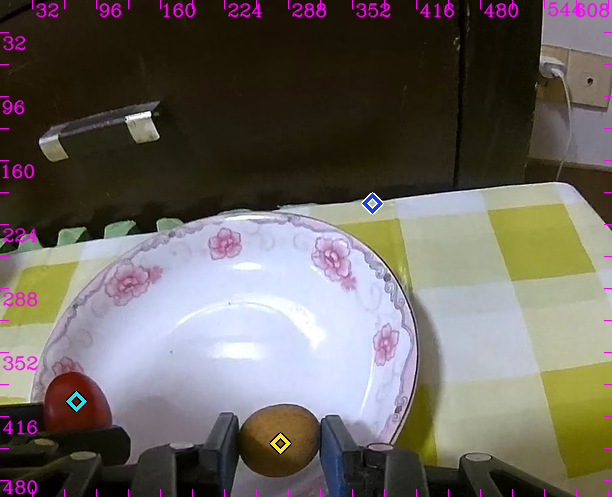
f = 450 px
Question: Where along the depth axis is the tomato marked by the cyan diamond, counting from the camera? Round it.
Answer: 15cm

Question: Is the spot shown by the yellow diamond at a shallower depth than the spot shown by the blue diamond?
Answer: yes

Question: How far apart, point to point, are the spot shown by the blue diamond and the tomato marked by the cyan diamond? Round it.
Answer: 21cm

